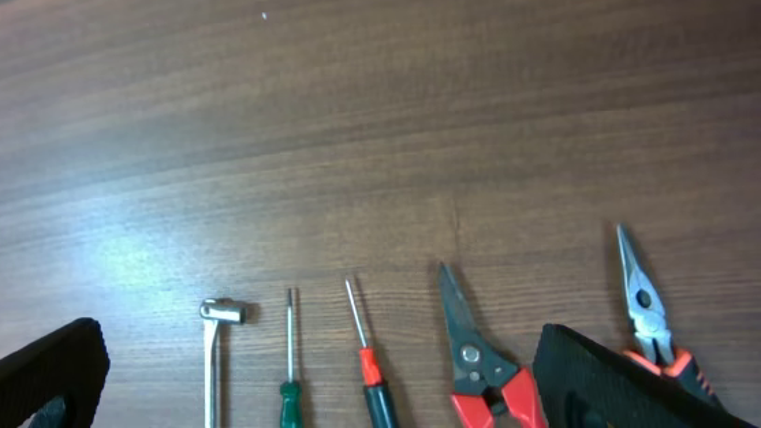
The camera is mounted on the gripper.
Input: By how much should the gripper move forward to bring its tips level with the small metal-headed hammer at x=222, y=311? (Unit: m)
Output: 0.184 metres or so.
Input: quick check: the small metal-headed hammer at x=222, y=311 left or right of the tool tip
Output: left
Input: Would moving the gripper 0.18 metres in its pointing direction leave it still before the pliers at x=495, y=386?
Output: no
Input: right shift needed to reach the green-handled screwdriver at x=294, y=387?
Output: no
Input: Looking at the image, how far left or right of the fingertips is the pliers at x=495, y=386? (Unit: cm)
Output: 10.8 centimetres right, more or less.
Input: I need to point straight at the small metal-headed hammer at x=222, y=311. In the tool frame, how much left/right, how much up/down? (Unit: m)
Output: Shift 0.073 metres left and 0.151 metres down.
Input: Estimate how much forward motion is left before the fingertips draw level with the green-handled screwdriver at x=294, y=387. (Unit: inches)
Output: About 5.7 inches along the axis.
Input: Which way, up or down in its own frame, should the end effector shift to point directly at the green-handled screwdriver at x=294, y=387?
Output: Move the gripper down.
